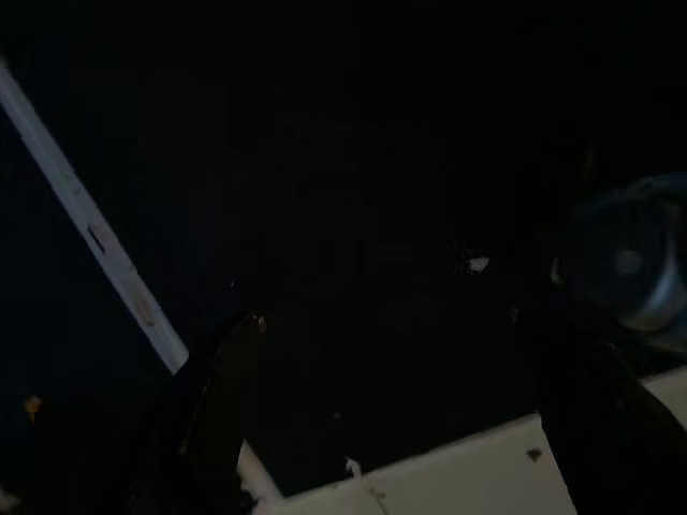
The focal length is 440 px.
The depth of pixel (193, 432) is 3 in.
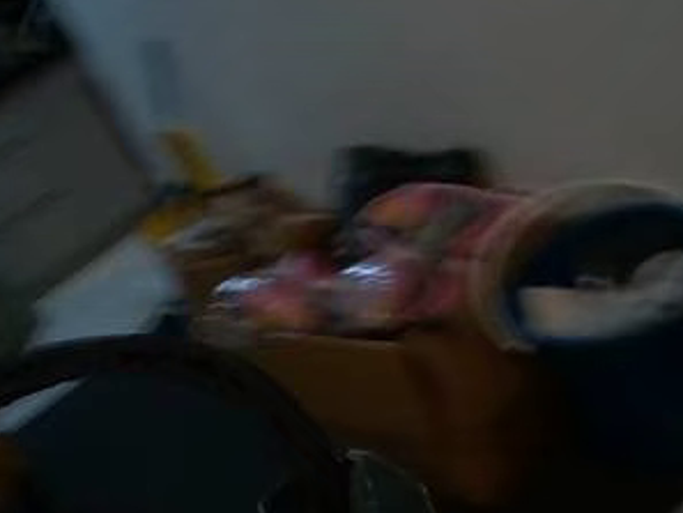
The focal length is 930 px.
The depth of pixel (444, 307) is 43 in.
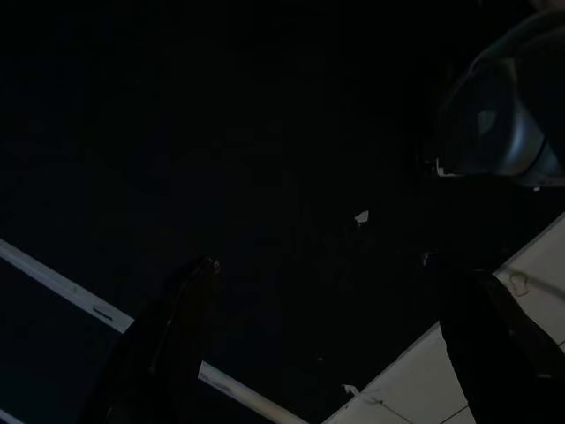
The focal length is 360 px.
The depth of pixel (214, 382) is 25 in.
